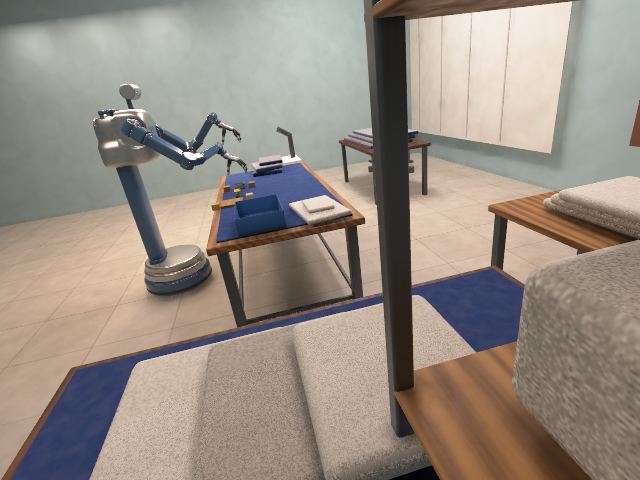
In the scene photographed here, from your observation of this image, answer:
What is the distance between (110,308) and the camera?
10.229 feet

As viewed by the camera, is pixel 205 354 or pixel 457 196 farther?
pixel 457 196

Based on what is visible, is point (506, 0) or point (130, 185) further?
point (130, 185)

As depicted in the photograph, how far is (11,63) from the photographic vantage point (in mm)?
5600

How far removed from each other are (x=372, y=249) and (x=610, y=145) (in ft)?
9.09

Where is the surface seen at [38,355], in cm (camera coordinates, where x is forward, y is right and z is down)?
(260.8, -216.0, 88.6)

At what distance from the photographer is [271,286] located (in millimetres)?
3106

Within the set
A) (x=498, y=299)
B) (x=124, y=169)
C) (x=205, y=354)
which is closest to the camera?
(x=205, y=354)

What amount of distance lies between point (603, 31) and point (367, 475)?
4.71 meters

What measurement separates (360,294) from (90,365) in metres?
1.63

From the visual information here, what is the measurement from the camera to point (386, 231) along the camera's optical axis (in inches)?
19.54

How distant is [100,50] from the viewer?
5.80 metres

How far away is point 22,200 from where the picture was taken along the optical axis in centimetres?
636.1

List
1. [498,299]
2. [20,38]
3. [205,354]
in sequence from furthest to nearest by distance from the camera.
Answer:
[20,38]
[498,299]
[205,354]

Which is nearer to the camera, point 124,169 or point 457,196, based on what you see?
point 124,169

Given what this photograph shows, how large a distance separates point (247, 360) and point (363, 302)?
1.936 feet

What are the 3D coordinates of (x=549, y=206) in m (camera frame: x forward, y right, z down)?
(2.000, 1.351, -0.197)

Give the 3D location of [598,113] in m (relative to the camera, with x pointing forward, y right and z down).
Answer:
(3.663, 3.001, -1.363)

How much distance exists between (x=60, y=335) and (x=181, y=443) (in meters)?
2.68

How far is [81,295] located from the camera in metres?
3.43

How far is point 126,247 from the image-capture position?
4.53 metres

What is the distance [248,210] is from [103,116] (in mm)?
1416

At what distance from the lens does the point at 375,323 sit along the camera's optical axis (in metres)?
1.00
